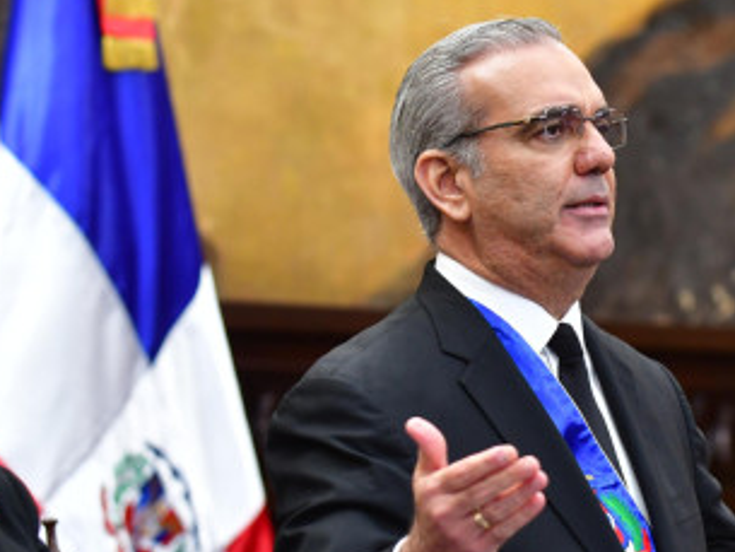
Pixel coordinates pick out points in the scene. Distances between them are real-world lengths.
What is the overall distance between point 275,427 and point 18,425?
1.47 m

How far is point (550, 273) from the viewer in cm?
317

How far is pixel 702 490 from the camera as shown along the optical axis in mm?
3396

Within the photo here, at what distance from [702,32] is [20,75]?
2.75m

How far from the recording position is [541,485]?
8.02 feet

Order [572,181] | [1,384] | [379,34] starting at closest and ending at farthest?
1. [572,181]
2. [1,384]
3. [379,34]

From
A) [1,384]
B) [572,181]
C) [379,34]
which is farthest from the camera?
[379,34]

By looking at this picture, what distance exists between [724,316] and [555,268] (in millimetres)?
3720

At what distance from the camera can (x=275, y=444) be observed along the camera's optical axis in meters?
3.12

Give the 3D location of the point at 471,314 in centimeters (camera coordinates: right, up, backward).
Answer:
(14, -5, -316)

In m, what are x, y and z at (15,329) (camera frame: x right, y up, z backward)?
(-0.68, -0.10, -4.56)

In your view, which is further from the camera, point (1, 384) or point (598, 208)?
point (1, 384)

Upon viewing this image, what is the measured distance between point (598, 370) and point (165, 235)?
70.6 inches

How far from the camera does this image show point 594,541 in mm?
2972

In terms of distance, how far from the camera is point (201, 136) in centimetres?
575

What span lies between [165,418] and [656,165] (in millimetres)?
2433

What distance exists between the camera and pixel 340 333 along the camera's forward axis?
5.73 metres

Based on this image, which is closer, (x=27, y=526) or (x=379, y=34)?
(x=27, y=526)

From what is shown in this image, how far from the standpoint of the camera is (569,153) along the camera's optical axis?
3.16 metres

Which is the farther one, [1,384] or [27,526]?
[1,384]

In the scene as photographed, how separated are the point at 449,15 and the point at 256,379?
49.0 inches

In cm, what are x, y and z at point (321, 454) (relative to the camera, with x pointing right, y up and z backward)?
(-6, -23, -301)

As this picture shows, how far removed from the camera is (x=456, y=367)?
10.2 ft
